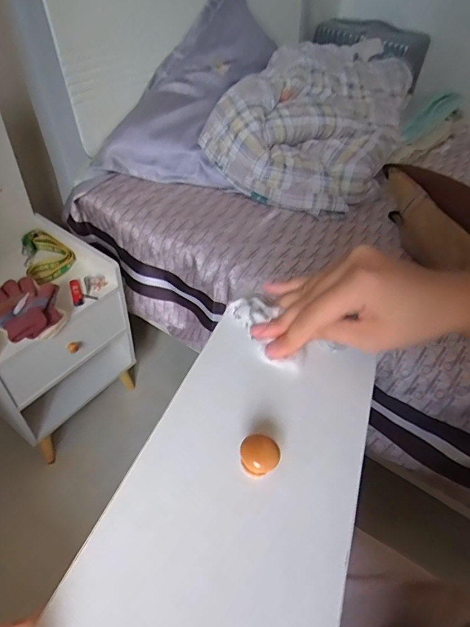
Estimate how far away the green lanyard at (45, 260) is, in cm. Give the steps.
Edge pixels: (40, 229), (40, 284)
Real size ~ 13.0 cm
Size in the image = 284 - 229 = 55 px
Focal length ~ 400 px
Distance = focal length * real size / size in the image = 400 * 13.0 / 55 = 94.5 cm
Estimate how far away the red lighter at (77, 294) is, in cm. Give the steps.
Edge pixels: (73, 279), (79, 306)
Real size ~ 6.0 cm
Size in the image = sqrt((79 - 73)**2 + (306 - 279)**2) = 28 px
Distance = focal length * real size / size in the image = 400 * 6.0 / 28 = 85.7 cm
